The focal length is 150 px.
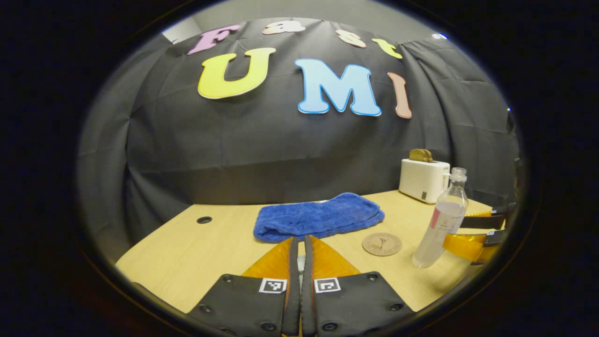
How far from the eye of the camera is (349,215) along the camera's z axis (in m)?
0.390

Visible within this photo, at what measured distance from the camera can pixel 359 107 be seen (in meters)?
0.553

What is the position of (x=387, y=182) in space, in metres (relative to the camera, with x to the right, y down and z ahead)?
(0.425, 0.055, 0.632)

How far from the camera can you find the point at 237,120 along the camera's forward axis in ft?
1.659

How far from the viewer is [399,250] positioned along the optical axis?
233 millimetres

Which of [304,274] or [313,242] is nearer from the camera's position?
[304,274]

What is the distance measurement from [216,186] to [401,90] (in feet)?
3.454

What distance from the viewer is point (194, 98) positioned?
426 mm

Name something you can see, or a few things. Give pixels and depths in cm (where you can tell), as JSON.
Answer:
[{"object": "round coaster", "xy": [382, 244], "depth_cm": 27.0}, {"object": "blue towel", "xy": [319, 217], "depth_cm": 39.1}, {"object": "bottle", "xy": [441, 221]}]

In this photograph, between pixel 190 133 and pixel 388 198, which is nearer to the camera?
pixel 190 133

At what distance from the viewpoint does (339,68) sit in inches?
20.44

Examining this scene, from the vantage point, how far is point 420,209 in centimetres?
39.4

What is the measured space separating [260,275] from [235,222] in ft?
1.381

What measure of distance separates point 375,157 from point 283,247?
0.626 meters

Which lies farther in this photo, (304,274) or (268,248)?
(268,248)

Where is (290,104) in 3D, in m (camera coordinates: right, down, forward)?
(-0.034, -0.301, 0.528)

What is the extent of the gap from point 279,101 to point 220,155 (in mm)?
327

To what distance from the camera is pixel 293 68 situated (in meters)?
0.503
